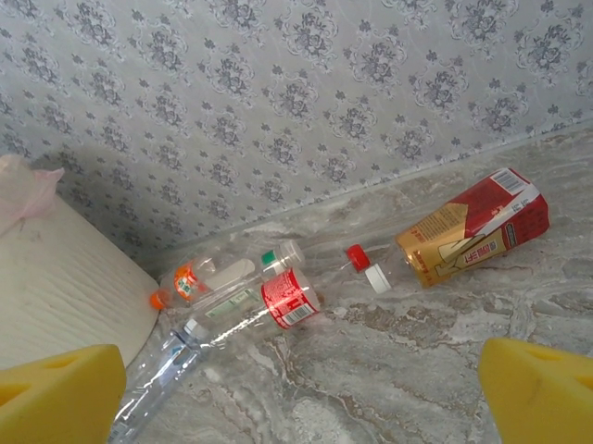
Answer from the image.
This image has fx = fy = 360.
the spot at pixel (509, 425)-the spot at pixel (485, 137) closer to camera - The spot at pixel (509, 425)
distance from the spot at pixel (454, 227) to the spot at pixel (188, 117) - 39 centimeters
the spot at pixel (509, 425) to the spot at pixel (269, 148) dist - 50 centimeters
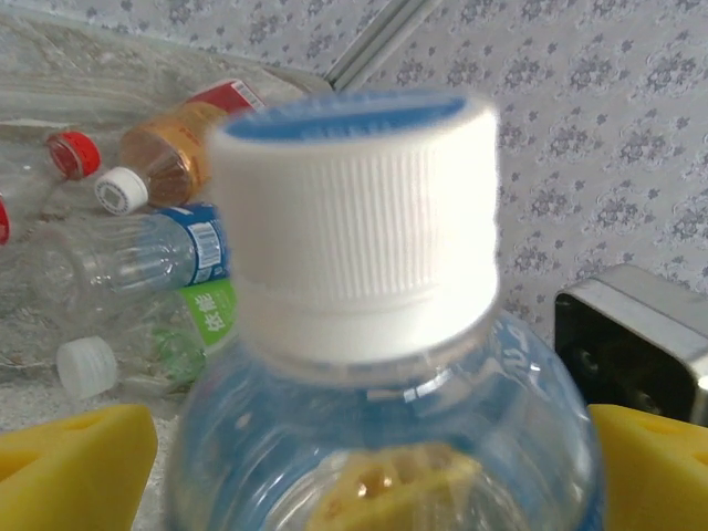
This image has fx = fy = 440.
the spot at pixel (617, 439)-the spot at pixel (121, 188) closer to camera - The spot at pixel (617, 439)
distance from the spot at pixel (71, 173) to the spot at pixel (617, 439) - 33 centimeters
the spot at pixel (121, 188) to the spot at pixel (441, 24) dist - 54 centimeters
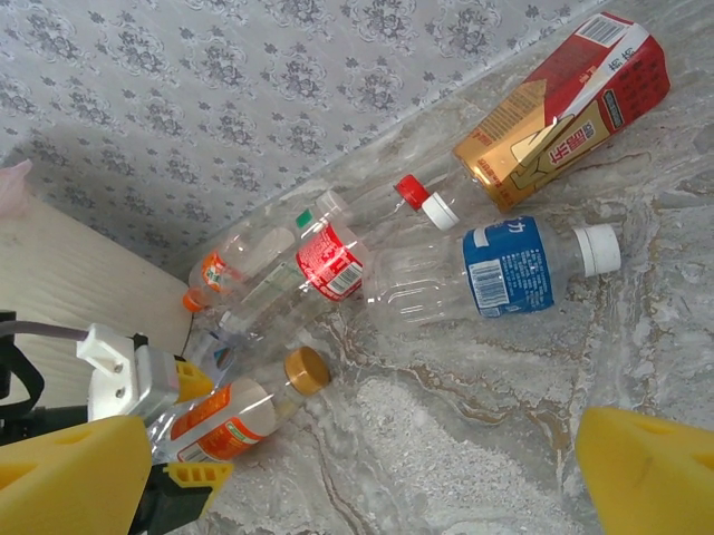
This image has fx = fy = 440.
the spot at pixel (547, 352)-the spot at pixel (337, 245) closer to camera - The spot at pixel (547, 352)
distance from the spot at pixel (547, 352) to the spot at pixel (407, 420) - 11 centimeters
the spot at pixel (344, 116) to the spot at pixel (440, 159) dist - 16 centimeters
